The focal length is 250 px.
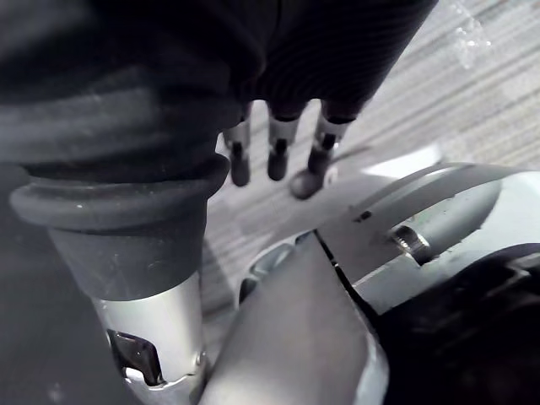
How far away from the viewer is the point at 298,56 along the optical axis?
0.247ft

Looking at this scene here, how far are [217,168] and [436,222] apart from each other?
6.6 cm

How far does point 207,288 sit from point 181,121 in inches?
24.52

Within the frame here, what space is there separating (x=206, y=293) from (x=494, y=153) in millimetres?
649

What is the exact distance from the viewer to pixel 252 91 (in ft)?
0.24

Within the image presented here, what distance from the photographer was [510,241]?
0.07 meters

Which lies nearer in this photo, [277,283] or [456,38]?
[277,283]

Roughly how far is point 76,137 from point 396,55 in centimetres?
9.1

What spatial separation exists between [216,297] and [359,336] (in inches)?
23.61

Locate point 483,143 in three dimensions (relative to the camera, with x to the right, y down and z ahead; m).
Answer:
(0.389, -0.120, 0.448)

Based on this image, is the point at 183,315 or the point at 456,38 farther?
the point at 456,38

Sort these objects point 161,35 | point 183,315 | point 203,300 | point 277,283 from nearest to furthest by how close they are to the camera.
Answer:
point 161,35
point 183,315
point 277,283
point 203,300

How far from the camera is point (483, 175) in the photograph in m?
0.07

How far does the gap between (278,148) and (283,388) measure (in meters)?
0.14

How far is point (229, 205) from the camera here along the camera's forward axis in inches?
23.11

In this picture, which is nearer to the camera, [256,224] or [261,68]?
[261,68]

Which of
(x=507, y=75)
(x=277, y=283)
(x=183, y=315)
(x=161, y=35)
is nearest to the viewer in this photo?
(x=161, y=35)

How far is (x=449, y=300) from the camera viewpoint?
7.5cm

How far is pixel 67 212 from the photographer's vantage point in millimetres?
46

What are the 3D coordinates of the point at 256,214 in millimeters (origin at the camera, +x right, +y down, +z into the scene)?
(-16, 8, 574)

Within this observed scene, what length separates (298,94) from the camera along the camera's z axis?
0.311ft

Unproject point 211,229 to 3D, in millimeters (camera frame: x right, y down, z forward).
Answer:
(-123, 42, 606)

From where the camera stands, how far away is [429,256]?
7.6cm
